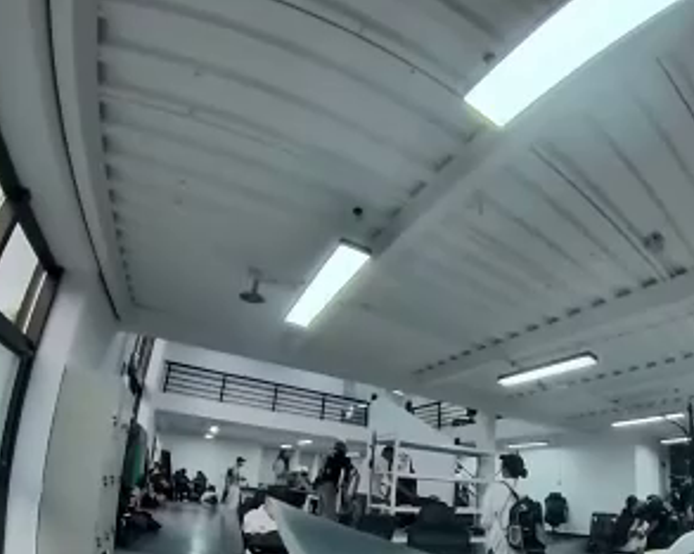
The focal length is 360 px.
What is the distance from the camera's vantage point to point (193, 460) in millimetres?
4587

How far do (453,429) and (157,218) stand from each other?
4236mm

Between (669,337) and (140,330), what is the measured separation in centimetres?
559.8

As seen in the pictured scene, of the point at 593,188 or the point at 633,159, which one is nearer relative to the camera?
the point at 633,159

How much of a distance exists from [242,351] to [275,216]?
2.074 m

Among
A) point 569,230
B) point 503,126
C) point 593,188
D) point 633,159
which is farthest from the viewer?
point 569,230

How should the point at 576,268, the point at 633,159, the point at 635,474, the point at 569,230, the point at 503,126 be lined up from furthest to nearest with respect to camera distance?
the point at 635,474
the point at 576,268
the point at 569,230
the point at 633,159
the point at 503,126

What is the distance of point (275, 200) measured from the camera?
237.5 cm

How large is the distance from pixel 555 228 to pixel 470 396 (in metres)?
2.874

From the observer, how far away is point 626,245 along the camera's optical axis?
6.978 ft

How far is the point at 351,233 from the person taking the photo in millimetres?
2562

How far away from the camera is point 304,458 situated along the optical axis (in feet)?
14.379

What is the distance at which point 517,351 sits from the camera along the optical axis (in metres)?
3.412

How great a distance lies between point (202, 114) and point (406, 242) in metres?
1.312

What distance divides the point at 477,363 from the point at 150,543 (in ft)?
14.154

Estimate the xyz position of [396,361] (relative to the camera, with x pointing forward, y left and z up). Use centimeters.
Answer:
(459.7, -65.0, -108.0)

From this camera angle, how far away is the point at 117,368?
12.552ft

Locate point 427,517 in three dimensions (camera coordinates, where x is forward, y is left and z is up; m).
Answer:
(1.986, -0.541, -1.590)

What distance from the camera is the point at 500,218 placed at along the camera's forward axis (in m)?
2.223

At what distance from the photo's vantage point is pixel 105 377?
7.650 feet

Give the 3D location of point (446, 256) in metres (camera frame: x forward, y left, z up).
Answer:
(2.644, -0.718, 0.167)

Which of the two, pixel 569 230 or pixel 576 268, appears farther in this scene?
pixel 576 268

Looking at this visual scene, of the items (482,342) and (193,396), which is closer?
(482,342)
